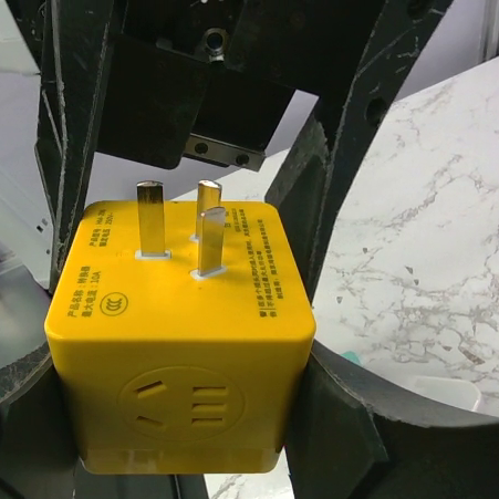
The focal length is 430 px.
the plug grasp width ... 57 millimetres
